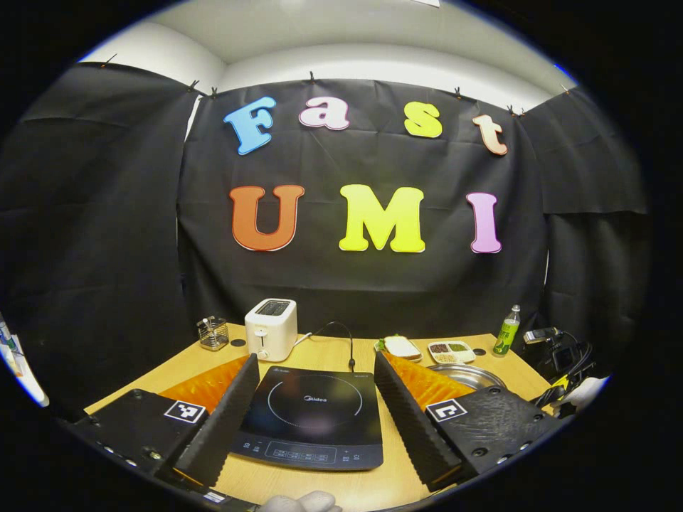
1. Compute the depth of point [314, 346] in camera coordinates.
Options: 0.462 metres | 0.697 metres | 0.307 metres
0.697 metres
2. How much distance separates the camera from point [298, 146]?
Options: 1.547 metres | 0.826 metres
0.826 metres
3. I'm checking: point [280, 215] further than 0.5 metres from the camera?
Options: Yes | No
Yes
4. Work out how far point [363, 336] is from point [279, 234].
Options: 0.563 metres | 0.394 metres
0.563 metres
